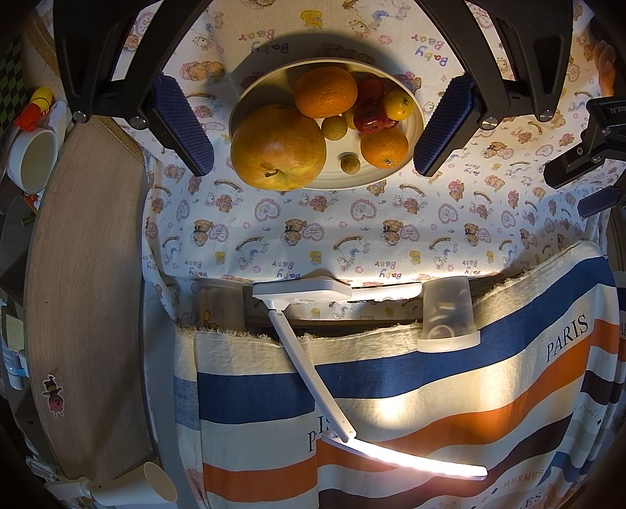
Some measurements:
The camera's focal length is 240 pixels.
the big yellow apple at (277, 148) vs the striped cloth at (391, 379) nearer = the big yellow apple
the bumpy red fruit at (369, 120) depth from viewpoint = 16.6 centimetres
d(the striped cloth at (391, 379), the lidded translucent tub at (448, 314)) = 12.6 centimetres
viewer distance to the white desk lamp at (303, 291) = 29.0 centimetres
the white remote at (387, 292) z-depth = 34.2 centimetres
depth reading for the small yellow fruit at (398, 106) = 16.0 centimetres
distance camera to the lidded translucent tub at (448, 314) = 29.3 centimetres
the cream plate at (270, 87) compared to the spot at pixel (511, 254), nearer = the cream plate at (270, 87)
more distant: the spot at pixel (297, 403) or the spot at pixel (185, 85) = the spot at pixel (297, 403)
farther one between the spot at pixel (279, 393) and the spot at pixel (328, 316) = the spot at pixel (328, 316)
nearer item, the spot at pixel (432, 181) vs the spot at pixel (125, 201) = the spot at pixel (125, 201)
